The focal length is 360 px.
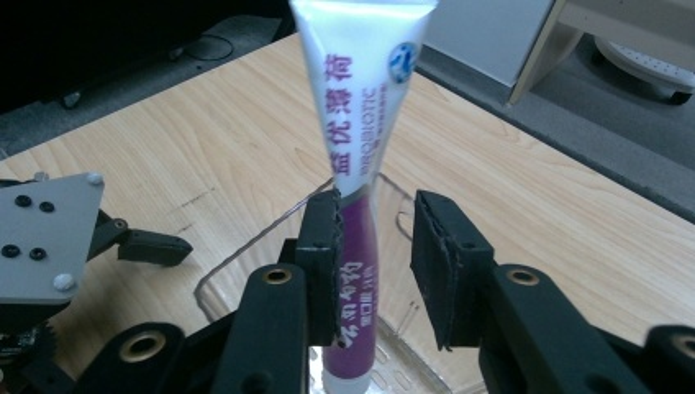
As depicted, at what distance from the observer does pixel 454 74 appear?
139.1 cm

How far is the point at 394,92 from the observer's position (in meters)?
0.12

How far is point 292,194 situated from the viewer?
297 millimetres

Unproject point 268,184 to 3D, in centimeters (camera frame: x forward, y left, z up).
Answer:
(30.2, 6.7, 1.0)

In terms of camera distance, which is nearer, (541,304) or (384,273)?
(541,304)

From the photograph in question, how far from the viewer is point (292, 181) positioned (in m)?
0.30

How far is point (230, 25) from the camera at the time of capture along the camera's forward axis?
161.3 cm

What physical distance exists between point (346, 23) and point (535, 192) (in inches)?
10.44

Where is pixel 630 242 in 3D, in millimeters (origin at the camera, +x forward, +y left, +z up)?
(279, -224, -36)

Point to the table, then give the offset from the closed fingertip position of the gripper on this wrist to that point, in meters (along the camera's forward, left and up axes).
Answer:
(204, 140), offset (0.219, 0.142, 0.059)

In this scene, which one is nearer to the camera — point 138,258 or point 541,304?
point 541,304

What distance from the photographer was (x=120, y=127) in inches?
13.31

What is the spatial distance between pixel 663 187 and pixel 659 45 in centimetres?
43.2

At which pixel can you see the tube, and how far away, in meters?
(358, 130), 0.116 meters

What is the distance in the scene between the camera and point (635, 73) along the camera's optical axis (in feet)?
4.41

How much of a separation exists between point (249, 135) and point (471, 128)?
0.22m

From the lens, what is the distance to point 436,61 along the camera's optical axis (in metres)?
1.42

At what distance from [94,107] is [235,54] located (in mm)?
562

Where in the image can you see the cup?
[246,263]

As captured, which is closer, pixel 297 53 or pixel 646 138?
pixel 297 53
